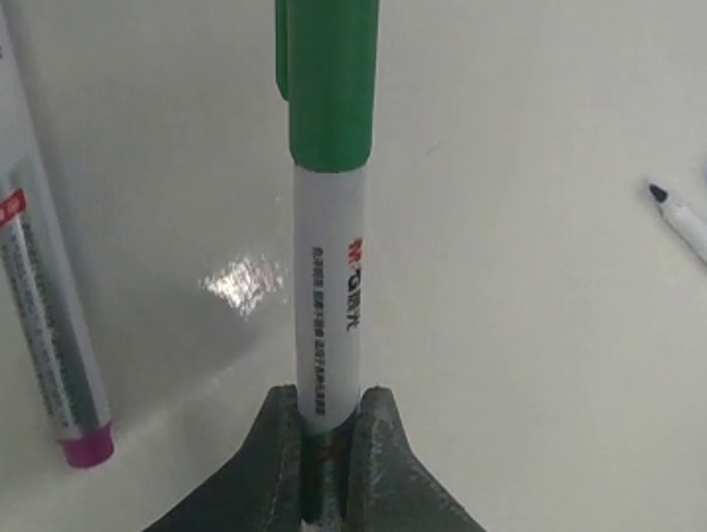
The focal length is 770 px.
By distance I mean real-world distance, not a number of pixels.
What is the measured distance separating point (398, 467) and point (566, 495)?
15.9 cm

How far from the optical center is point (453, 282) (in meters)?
0.195

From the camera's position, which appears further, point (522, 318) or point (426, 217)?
point (522, 318)

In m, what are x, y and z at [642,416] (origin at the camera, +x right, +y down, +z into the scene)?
(0.098, 0.051, 0.255)

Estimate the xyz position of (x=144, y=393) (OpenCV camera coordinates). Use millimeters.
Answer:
(-42, 26, 155)

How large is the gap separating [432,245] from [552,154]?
46 mm

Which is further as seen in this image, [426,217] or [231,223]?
[426,217]

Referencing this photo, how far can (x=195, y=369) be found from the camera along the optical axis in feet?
0.526

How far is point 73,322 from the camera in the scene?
0.452 ft

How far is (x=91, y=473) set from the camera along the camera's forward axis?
15.3cm

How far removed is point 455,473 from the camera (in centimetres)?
21.0

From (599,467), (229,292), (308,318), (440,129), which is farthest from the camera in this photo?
(599,467)

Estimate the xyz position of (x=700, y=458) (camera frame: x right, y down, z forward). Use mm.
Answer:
(131, 72, 282)

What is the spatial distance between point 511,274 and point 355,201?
4.37 inches

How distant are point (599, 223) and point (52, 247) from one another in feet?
0.500

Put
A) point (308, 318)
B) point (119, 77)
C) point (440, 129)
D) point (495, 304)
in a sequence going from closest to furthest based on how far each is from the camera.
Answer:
1. point (308, 318)
2. point (119, 77)
3. point (440, 129)
4. point (495, 304)

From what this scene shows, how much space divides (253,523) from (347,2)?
2.34 inches

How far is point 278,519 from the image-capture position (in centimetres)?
8.7

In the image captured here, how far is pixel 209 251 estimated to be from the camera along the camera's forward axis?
6.17 inches

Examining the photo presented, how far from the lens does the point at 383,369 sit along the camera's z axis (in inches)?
7.41

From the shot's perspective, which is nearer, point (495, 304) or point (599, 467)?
point (495, 304)

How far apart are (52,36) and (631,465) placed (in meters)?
0.220

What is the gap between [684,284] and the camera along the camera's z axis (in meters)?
0.252
